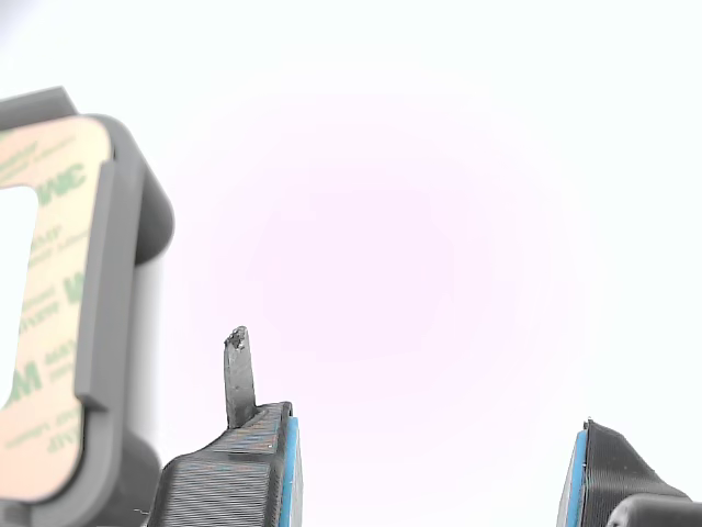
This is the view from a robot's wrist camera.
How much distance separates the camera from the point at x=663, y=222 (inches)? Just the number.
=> 12.4
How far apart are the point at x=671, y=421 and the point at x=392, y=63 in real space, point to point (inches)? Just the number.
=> 8.5
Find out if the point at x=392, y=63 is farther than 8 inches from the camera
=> Yep.
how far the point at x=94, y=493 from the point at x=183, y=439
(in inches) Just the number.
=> 2.7
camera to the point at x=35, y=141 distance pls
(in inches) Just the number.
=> 11.5
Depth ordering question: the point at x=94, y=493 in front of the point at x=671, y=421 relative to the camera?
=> Yep.
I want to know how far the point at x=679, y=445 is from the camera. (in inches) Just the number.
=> 10.8
